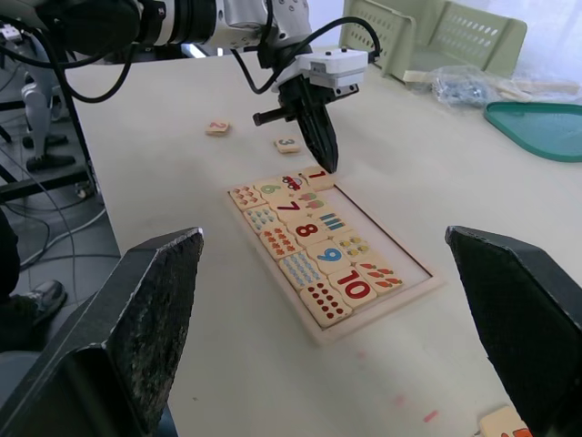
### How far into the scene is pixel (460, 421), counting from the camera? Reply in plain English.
Pixel (460, 421) lies at roughly 214 mm from the camera.

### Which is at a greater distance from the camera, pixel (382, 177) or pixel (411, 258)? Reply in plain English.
In this photo, of pixel (382, 177) and pixel (411, 258), the more distant one is pixel (382, 177).

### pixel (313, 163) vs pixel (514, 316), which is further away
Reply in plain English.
Measured from the camera, the farther of pixel (313, 163) and pixel (514, 316) is pixel (313, 163).

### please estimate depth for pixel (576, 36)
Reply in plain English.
The estimated depth of pixel (576, 36) from the camera is 652 mm.

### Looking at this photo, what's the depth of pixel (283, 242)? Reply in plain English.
Pixel (283, 242) is at a depth of 320 mm.

